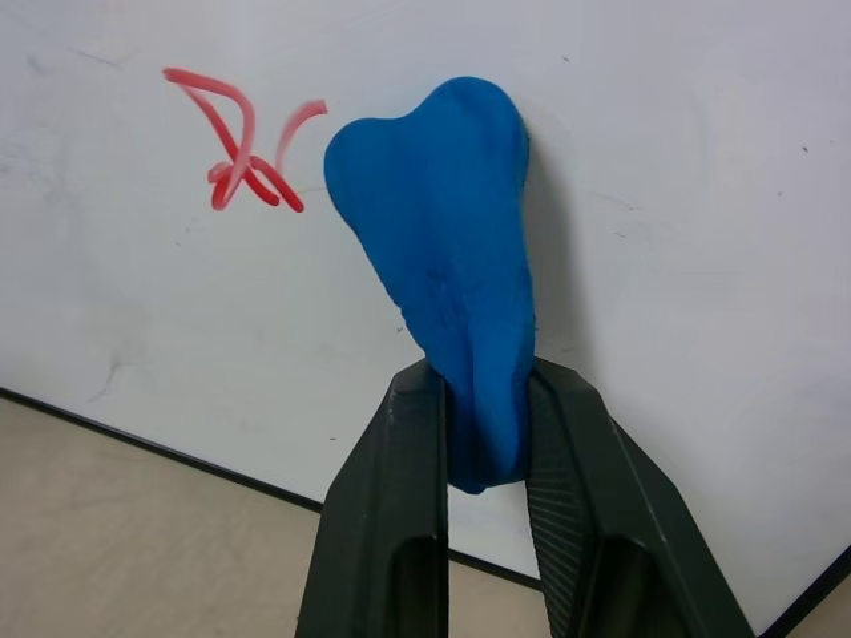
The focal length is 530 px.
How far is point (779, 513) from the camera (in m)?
0.116
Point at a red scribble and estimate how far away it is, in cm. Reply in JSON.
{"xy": [226, 176], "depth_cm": 11.4}
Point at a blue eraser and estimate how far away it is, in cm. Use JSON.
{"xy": [427, 182], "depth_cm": 8.9}
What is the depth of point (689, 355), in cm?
10.4
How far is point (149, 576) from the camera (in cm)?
14.3
